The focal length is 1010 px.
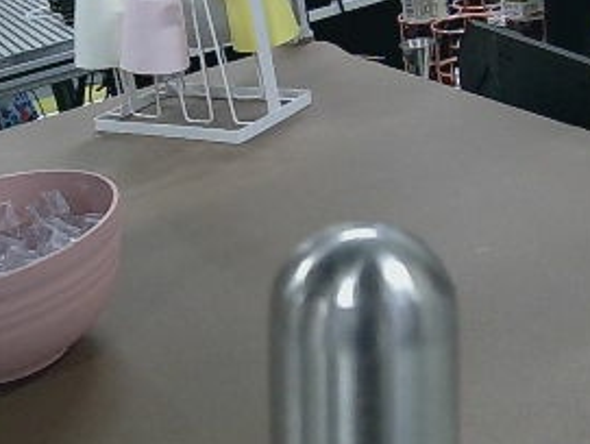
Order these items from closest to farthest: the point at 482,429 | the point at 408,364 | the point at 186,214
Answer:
the point at 408,364 → the point at 482,429 → the point at 186,214

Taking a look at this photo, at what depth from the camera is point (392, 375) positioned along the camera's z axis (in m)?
0.10

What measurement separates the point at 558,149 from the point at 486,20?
1.595ft

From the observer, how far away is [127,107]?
1.21 metres

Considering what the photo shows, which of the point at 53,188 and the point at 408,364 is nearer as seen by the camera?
the point at 408,364

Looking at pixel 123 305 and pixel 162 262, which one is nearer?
pixel 123 305

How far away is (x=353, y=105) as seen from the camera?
3.579 feet

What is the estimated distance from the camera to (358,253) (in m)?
0.10

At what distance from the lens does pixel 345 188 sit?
2.888ft

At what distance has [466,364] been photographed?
23.52 inches

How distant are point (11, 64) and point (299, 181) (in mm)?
1086

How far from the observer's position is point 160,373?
0.65 metres

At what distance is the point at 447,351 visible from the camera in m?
0.10

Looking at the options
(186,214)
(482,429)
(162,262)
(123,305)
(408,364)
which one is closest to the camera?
(408,364)

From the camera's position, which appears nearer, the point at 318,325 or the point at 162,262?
the point at 318,325

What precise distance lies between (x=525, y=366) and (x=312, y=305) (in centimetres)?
50.9

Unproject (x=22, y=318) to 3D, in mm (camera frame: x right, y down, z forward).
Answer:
(-168, 60, 620)

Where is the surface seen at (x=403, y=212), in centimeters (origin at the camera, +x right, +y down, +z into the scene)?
(8.7, -0.8, 81.1)

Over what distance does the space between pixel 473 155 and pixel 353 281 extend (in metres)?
0.82

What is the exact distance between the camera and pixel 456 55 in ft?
4.20

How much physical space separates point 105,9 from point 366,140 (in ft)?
1.07

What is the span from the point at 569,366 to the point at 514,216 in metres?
0.21

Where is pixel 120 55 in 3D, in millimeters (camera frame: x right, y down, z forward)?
(-188, -180, 1079)
